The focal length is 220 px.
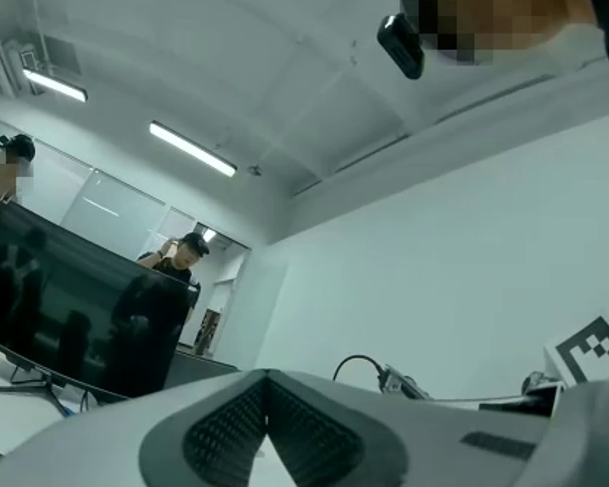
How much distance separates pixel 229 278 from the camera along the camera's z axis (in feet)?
10.613

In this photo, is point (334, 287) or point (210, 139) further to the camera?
point (210, 139)

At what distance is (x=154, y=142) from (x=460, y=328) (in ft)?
12.785

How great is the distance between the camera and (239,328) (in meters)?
2.729

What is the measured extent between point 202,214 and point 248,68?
6.529 ft

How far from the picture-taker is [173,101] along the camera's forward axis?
245.9 cm

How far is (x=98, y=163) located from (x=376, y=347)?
377.6 cm

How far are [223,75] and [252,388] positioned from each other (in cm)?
300.0

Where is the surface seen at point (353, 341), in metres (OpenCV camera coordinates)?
(0.348, 0.659, 1.421)

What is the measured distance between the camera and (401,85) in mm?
1817

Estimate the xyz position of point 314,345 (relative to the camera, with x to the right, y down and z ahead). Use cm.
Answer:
(9.3, 81.9, 167.0)

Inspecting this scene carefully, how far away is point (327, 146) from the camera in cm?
288.7

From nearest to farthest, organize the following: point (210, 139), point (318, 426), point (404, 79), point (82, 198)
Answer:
point (318, 426), point (404, 79), point (82, 198), point (210, 139)

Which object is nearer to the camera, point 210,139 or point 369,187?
point 369,187

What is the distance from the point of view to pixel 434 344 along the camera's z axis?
1023 millimetres

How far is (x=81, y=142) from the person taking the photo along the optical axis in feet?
6.587

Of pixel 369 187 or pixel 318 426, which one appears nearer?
pixel 318 426

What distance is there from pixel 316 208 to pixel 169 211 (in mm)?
2111

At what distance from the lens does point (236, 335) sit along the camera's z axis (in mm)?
2680

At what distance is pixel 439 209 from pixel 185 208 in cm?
296.8

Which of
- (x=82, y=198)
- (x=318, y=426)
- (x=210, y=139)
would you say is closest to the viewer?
(x=318, y=426)

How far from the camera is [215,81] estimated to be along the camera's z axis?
219.9 cm

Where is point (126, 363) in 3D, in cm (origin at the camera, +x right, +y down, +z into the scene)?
(-43.7, 29.9, 39.3)
